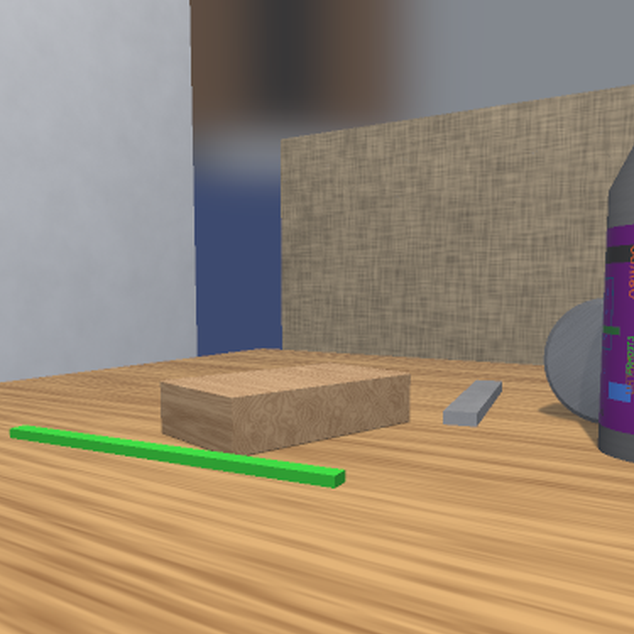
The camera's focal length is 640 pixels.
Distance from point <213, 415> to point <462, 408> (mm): 178
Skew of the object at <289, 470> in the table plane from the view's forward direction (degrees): 62
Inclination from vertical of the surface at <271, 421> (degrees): 0
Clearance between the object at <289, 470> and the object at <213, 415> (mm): 10
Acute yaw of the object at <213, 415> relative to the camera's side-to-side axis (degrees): 41
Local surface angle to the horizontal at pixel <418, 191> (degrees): 90
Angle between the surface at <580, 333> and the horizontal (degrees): 90
